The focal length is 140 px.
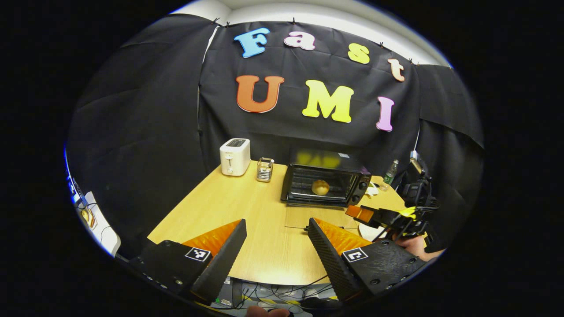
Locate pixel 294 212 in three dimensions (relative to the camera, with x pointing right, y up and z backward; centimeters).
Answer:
(5.1, -21.9, -50.3)

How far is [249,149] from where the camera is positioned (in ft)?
2.58

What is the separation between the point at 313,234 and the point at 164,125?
905 millimetres

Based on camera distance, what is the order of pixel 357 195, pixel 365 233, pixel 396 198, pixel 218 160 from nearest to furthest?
1. pixel 365 233
2. pixel 357 195
3. pixel 396 198
4. pixel 218 160

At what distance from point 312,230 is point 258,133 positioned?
85.6cm

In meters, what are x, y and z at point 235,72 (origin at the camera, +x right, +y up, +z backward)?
(-0.315, 0.692, -0.745)

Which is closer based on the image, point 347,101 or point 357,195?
point 357,195

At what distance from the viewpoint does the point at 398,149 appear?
0.85m

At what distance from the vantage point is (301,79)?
2.524 feet

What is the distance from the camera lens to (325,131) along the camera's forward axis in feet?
2.90

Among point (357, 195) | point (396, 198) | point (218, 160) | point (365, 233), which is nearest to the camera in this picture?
point (365, 233)

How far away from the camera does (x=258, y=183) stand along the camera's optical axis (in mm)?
664

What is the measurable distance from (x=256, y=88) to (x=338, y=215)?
0.94 metres

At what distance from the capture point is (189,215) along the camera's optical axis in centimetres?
39.4

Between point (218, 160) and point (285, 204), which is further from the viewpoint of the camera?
point (218, 160)

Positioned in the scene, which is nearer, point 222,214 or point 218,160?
point 222,214

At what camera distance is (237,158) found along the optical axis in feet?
2.14

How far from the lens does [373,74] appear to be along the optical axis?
665 millimetres

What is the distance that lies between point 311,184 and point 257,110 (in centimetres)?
63.1

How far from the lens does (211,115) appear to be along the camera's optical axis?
86.7 centimetres

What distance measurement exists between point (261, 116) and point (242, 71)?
0.41 m

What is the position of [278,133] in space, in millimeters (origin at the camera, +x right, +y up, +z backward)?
(-22, 214, -908)

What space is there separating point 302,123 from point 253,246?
814 mm
